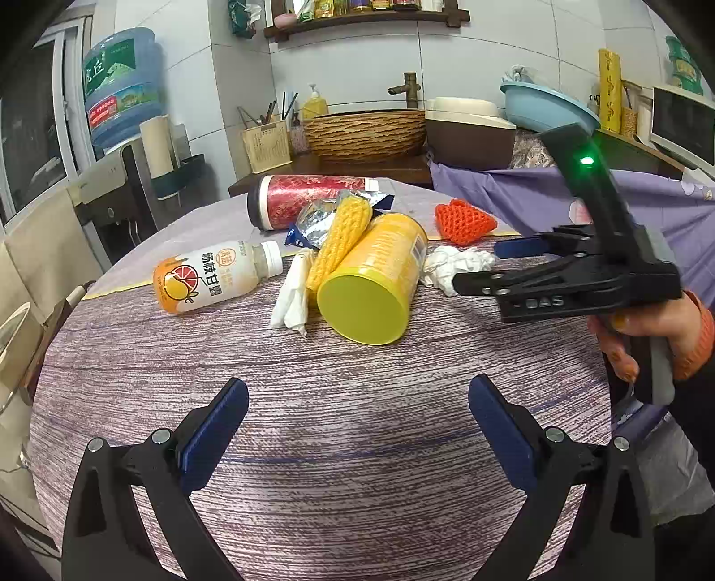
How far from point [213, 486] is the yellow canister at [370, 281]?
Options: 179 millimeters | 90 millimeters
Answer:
179 millimeters
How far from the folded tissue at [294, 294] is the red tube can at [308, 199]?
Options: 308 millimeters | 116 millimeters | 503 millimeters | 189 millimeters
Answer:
189 millimeters
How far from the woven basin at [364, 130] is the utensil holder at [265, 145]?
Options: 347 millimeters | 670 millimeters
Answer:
347 millimeters
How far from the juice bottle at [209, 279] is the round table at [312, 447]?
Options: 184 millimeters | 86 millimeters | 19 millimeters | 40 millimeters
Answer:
184 millimeters
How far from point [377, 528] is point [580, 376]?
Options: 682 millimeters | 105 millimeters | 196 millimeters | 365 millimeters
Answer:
196 millimeters
